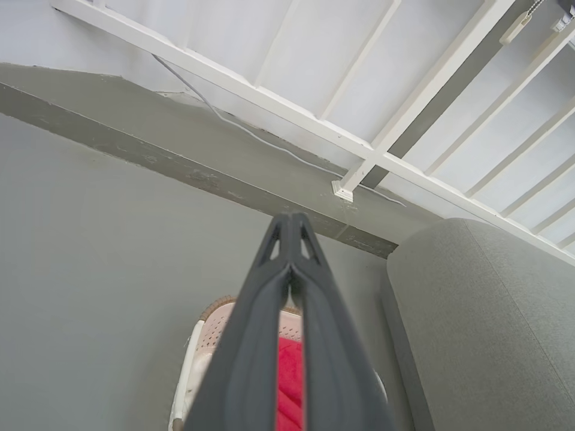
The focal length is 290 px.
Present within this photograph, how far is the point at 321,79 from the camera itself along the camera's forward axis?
3.139ft

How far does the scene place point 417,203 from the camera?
123.8cm

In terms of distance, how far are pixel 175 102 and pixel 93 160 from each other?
1.016ft

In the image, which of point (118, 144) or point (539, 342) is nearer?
point (539, 342)

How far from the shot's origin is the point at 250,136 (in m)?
0.93

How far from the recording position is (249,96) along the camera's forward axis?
0.73m

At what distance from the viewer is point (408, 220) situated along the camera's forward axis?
1082 millimetres

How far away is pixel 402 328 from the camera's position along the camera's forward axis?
0.65 m

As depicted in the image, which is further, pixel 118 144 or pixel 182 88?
pixel 182 88

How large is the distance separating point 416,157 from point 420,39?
41.2 centimetres

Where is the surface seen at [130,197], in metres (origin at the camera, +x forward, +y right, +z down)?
(0.639, -0.351, -0.040)

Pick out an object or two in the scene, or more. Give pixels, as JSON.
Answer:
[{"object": "basket", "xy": [209, 334]}]

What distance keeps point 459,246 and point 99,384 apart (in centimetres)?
67.3

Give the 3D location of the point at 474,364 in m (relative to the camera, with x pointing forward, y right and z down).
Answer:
(0.484, 0.307, 0.244)

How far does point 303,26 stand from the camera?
84.9cm

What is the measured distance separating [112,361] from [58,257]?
8.08 inches

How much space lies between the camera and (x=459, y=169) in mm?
1105
